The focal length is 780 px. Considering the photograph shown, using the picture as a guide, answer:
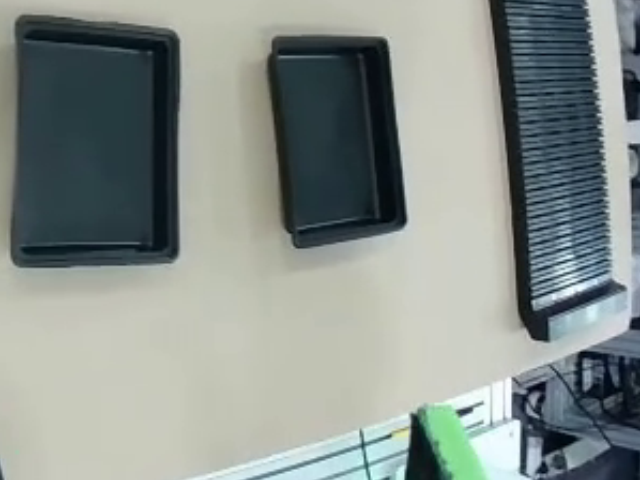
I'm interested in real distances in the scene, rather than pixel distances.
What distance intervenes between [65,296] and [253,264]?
0.583 ft

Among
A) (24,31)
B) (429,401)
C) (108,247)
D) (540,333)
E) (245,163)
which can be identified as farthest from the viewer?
(540,333)

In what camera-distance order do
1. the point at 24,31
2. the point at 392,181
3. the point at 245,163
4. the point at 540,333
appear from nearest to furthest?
the point at 24,31 < the point at 245,163 < the point at 392,181 < the point at 540,333

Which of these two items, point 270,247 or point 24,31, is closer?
point 24,31

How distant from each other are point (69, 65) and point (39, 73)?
27mm

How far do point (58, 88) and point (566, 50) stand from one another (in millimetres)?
636

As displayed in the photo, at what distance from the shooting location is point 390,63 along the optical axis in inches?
30.65

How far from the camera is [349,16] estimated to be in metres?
0.744

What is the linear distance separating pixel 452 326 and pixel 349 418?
0.539ft

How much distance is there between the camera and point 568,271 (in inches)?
37.12

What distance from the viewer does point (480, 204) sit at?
0.869m

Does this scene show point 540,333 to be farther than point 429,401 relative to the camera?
Yes

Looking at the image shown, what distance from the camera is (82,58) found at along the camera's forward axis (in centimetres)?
58.5

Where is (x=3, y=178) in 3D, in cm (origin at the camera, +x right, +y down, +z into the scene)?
(-24.1, -4.5, 55.5)

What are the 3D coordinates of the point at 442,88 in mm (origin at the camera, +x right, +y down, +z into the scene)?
(135, -162, 825)

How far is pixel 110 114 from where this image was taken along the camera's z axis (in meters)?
0.603

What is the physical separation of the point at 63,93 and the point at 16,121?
1.78 inches

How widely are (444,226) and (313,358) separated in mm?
213

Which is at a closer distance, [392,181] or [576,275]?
[392,181]

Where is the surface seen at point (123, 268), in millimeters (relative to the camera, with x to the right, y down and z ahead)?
(-161, 25, 620)

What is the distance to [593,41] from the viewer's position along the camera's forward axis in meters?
0.984

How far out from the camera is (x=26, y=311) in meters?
0.573

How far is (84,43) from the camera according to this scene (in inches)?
22.89
